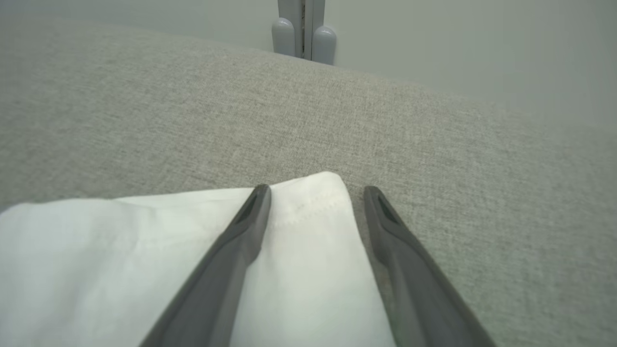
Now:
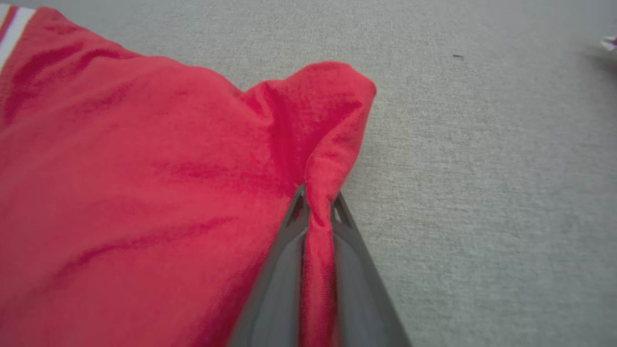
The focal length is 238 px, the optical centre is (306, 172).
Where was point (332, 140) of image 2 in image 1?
moved
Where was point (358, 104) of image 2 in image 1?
moved
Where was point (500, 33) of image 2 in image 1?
out of view
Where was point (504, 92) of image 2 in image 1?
out of view
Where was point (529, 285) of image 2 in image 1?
out of view
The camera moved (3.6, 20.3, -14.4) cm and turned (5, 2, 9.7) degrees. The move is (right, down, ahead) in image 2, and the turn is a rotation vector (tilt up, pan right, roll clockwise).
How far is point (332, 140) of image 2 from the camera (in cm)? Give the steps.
In image 1: it moved, so can't triangulate
Depth by eye ≈ 9.4 cm
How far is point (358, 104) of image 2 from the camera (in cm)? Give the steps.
In image 1: it moved, so can't triangulate
Depth by eye ≈ 9.6 cm
